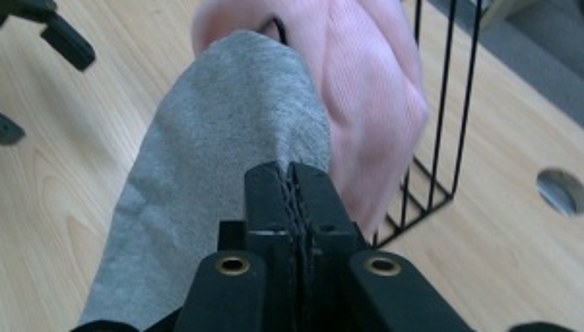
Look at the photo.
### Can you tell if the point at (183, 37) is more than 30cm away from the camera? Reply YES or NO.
YES

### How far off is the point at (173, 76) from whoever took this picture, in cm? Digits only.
39.9

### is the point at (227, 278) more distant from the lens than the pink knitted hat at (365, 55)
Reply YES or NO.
NO

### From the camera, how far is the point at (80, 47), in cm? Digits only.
29.3

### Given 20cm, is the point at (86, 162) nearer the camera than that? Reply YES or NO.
NO

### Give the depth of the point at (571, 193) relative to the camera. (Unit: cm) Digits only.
41.7

